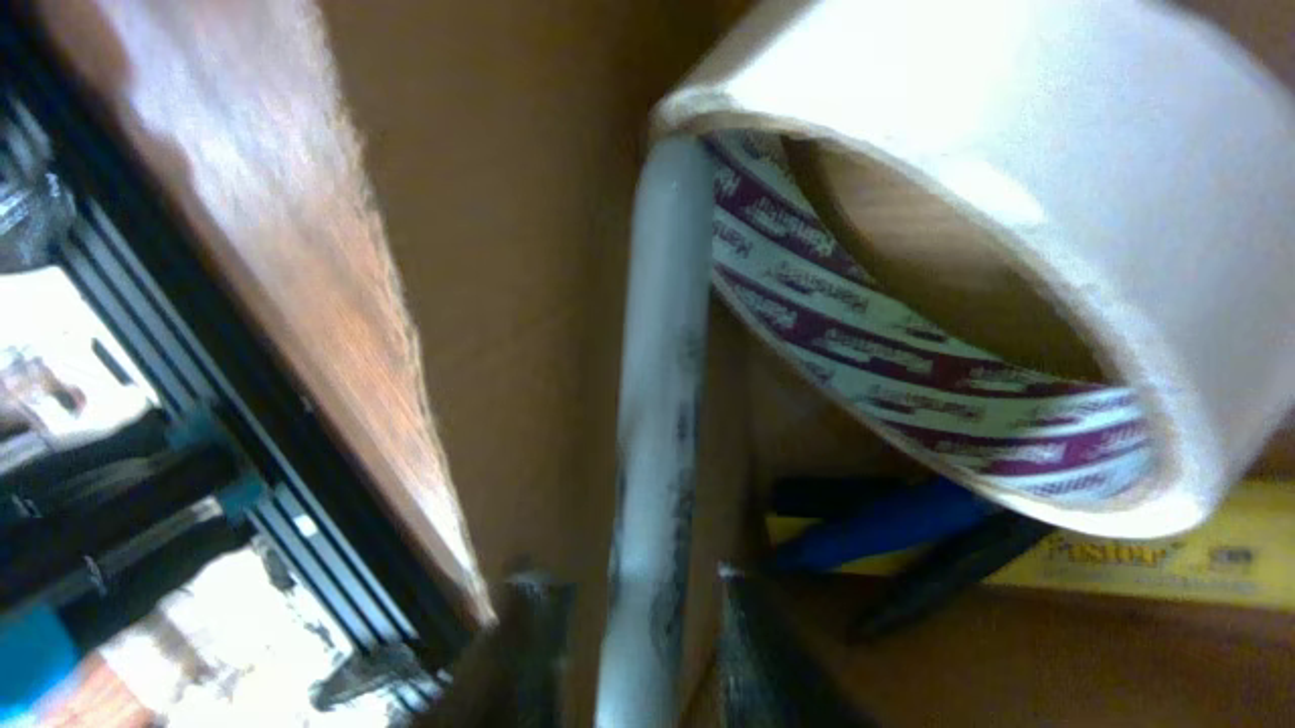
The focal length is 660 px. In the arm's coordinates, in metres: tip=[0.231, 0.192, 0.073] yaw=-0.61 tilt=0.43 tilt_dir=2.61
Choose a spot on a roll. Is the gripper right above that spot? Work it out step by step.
Roll: at (1004, 221)
Spot straight below the gripper: (640, 603)
Offset right in the picture ~ 0.035 m
Offset up in the picture ~ 0.058 m
Picture right, in the arm's axes = (cos(yaw), sin(yaw)) = (cos(-0.61), sin(-0.61)) = (0.820, -0.573)
Picture up, in the arm's axes = (-sin(yaw), cos(yaw)) = (0.573, 0.820)
Move = offset right * picture right + offset up * picture up = 0.035 * (0.820, -0.573) + 0.058 * (0.573, 0.820) = (0.062, 0.028) m
New position = tip + move = (0.231, 0.192) + (0.062, 0.028) = (0.293, 0.220) m
Length of the move = sqrt(0.062**2 + 0.028**2) = 0.068 m
Lined up (within 0.02 m)? 0.068 >= 0.02, so no
